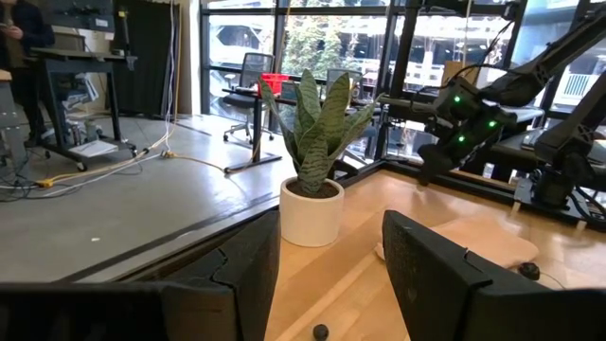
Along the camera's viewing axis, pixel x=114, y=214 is 205 centimeters out.
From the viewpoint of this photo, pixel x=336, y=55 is 362 centimeters away.
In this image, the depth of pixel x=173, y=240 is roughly 185 centimeters.
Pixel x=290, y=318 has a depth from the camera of 32 centimeters.
